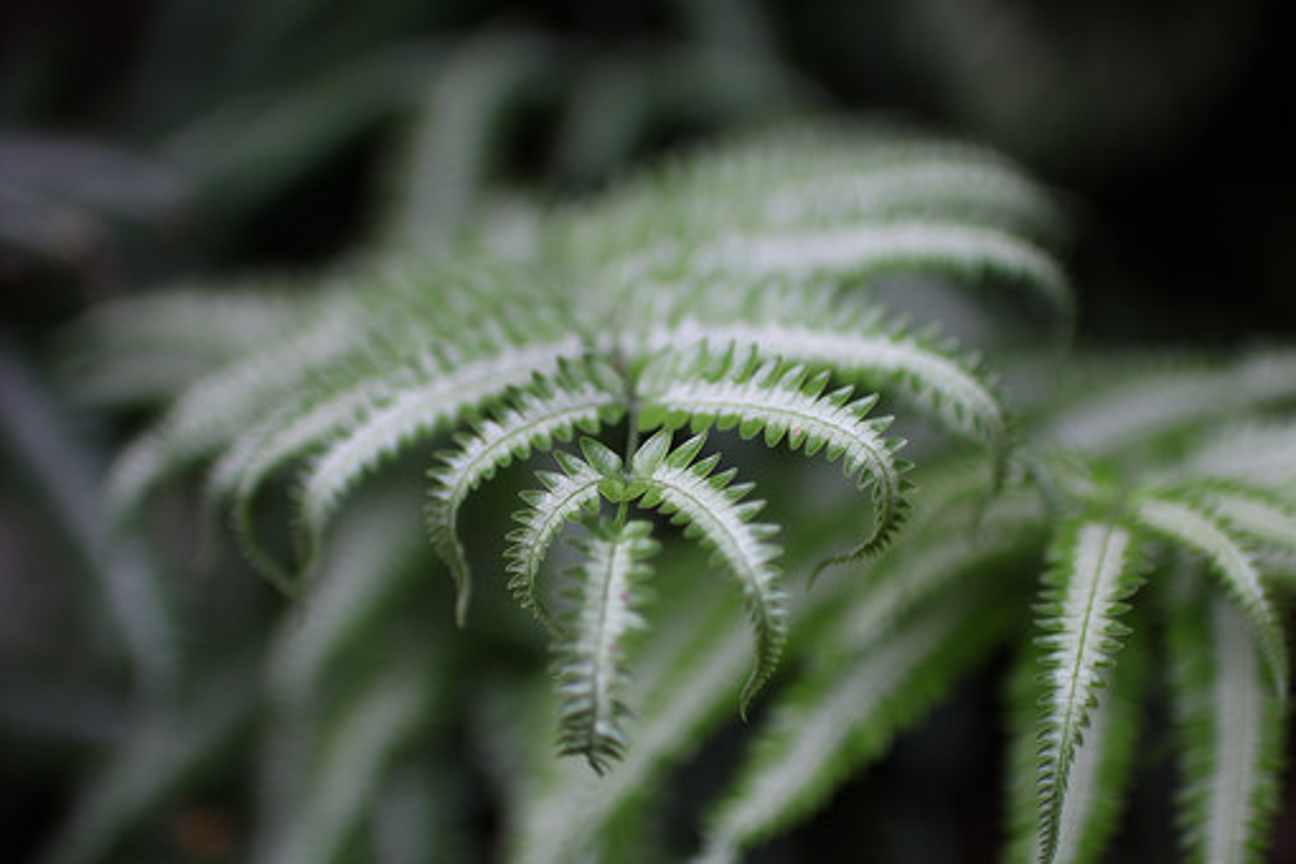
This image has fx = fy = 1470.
- The green leaf located at x=865, y=364 — depth in m? No need to be exact.
- 0.35 metres
- For this image, determine the depth of point x=606, y=547. Use m. No need to be exact.
- 0.30 metres
- Distance from the green leaf located at x=865, y=364 to the fern leaflet located at x=720, y=534 in m? No need to be exact.
- 0.07 metres
- In this picture, how far from the camera is the fern leaflet located at x=720, y=534 in m? No need to be exact.
- 0.30 metres
